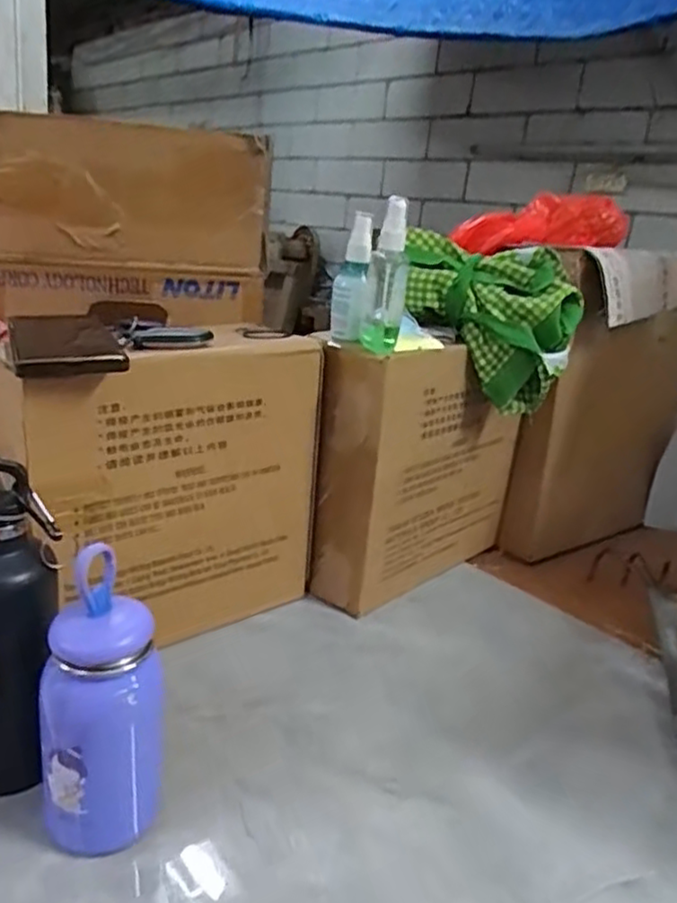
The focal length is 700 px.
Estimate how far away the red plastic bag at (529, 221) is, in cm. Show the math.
Edge pixels: (451, 231), (629, 219)
Real size ~ 21.4 cm
Size in pixels = sqrt((629 - 451)**2 + (231 - 219)**2) = 178 px
Depth = focal length * real size / size in pixels = 700 * 21.4 / 178 = 84.2 cm
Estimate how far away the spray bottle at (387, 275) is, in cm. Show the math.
Edge pixels: (396, 195), (378, 355)
Real size ~ 14.8 cm
Size in pixels = sqrt((396 - 378)**2 + (355 - 195)**2) = 161 px
Depth = focal length * real size / size in pixels = 700 * 14.8 / 161 = 64.3 cm
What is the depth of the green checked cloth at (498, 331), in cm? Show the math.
Edge pixels: (512, 249), (512, 414)
Real size ~ 17.3 cm
Size in pixels = 414 - 249 = 165 px
Depth = focal length * real size / size in pixels = 700 * 17.3 / 165 = 73.4 cm
